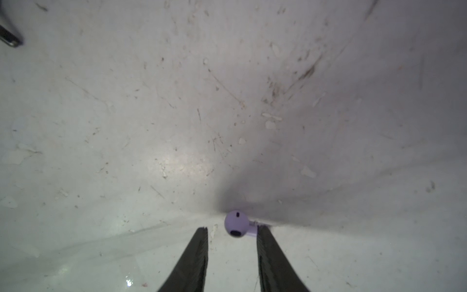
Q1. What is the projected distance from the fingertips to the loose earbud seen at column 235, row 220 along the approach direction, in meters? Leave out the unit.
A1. 0.011

